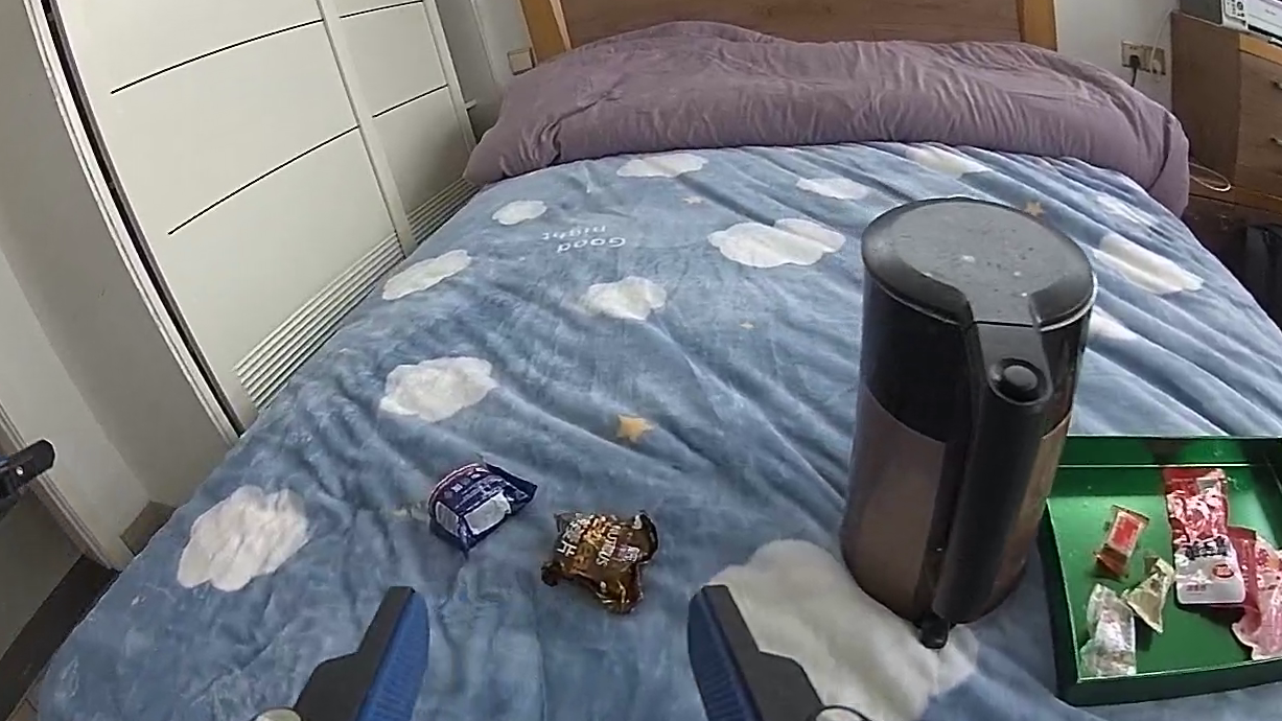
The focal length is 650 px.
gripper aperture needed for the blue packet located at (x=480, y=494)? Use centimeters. Looks like 8cm.
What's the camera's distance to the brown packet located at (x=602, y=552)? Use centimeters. That's 44cm.
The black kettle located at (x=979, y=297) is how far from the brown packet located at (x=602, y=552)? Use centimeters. roughly 29cm
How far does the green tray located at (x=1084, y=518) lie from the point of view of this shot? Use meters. I'd estimate 0.36m.
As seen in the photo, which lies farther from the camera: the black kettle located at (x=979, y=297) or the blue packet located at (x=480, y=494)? The blue packet is deeper.
